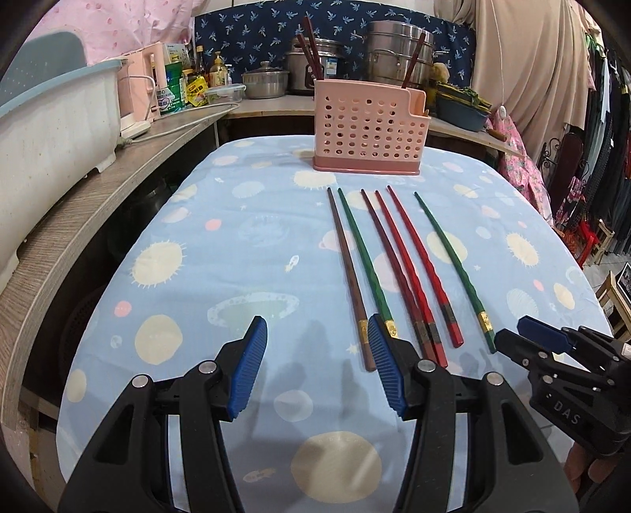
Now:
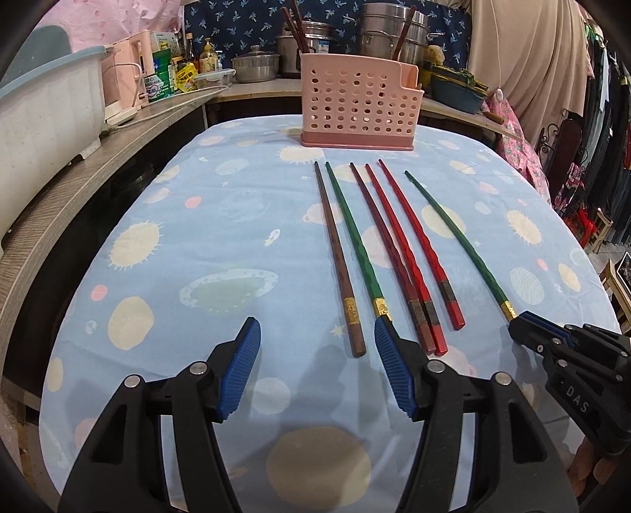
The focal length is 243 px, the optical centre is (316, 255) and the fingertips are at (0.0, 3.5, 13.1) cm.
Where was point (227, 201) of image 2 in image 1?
[246, 225]
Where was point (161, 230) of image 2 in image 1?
[184, 251]
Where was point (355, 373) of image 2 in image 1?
[368, 386]
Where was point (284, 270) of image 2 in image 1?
[304, 294]
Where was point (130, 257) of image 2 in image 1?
[153, 275]
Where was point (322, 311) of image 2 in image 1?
[338, 331]
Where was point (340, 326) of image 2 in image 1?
[355, 345]
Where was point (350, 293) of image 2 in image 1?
[363, 316]
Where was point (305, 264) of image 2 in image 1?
[323, 289]
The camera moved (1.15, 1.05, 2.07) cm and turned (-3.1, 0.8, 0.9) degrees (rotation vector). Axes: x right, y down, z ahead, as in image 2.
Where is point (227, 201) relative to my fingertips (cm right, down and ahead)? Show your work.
Match in image 1: (246, 225)
Lens distortion: too large to triangulate
Depth ≈ 23.8 cm
Right of the camera ≈ -9.3 cm
Down from the camera ≈ -5.7 cm
Offset = (right, down, depth) - fingertips = (-9.3, -5.7, 23.8) - (0.0, 3.5, 13.1) = (-9.3, -9.2, 10.7) cm
Would closing now pinch that exact spot? no
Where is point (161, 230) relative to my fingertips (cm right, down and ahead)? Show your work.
Match in image 1: (184, 251)
Lens distortion: too large to triangulate
Depth ≈ 20.7 cm
Right of the camera ≈ -15.5 cm
Down from the camera ≈ -2.5 cm
Offset = (right, down, depth) - fingertips = (-15.5, -2.5, 20.7) - (0.0, 3.5, 13.1) = (-15.5, -6.0, 7.6) cm
Would closing now pinch that exact spot? no
